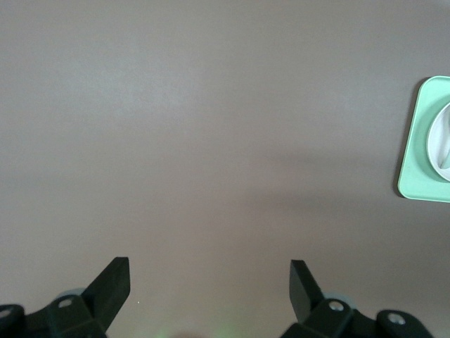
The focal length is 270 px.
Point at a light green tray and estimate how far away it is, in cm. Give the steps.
Location: (419, 182)
Edge pixels: (423, 83), (423, 199)
Span in pixels = 199 - 83 = 116 px
Real span ≈ 25.6 cm
Distance = focal length × real span / span in pixels = 270 × 25.6 / 116 = 59.6 cm
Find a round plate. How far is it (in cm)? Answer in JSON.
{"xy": [438, 142], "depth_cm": 58.5}
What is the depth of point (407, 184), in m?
0.609
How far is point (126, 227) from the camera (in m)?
0.624
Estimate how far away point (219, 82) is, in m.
0.568
